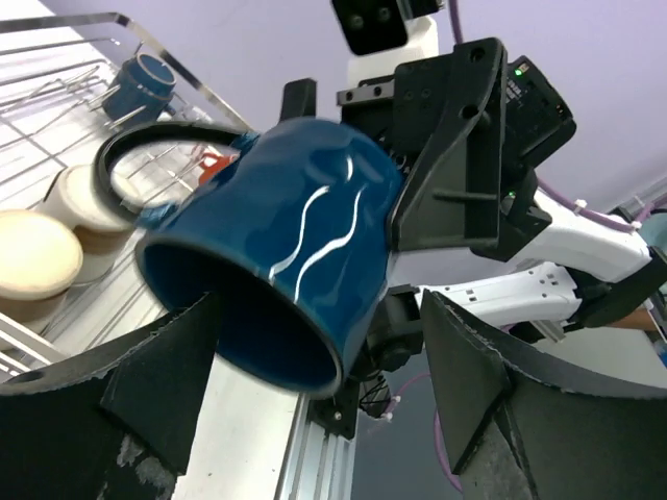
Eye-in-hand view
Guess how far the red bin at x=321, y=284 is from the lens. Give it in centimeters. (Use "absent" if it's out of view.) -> absent
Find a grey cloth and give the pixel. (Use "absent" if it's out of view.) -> absent
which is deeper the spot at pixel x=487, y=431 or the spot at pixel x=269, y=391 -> spot at pixel x=269, y=391
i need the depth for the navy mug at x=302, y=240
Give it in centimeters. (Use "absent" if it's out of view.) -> 12.4
